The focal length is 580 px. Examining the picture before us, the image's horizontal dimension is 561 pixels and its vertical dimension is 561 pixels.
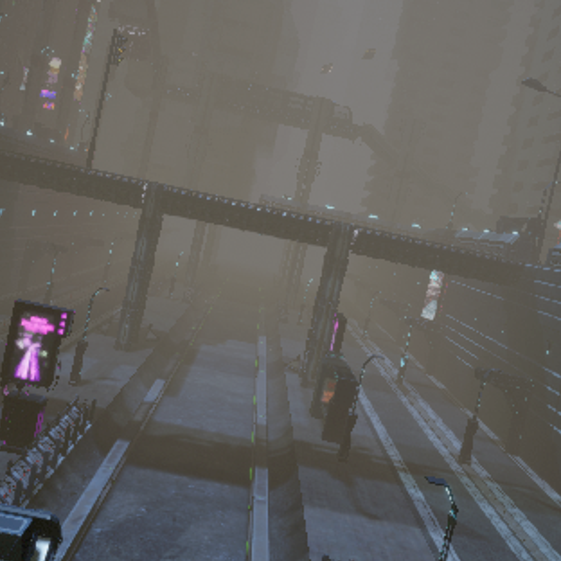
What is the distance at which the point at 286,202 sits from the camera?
2920 inches

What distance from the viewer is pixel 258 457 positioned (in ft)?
96.0

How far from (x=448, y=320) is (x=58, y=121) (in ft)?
157

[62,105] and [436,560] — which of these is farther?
[62,105]

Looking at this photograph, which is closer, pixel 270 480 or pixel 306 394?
pixel 270 480

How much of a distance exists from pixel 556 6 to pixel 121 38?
63350mm

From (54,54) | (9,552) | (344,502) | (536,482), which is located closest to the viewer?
(9,552)

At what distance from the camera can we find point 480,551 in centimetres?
2415

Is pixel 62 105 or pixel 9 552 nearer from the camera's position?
pixel 9 552

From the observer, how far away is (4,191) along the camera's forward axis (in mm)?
45265

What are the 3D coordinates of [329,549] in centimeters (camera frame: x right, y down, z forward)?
(181, 978, 2184)

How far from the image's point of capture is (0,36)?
60.7 metres

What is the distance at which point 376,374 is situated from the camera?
166ft

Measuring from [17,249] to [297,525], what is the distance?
38.0 metres

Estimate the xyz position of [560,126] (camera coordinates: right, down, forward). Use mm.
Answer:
(33836, -18767, 68607)

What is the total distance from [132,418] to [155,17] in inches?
2233

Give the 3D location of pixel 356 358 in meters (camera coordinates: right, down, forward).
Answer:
(7.25, 7.24, 55.24)

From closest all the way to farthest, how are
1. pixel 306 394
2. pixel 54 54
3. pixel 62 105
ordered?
1. pixel 306 394
2. pixel 62 105
3. pixel 54 54

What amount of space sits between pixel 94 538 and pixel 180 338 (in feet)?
102

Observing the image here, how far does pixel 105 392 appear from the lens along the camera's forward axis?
3240 cm

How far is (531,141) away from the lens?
7624cm

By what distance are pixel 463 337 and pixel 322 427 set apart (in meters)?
20.1

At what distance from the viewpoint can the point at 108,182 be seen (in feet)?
128
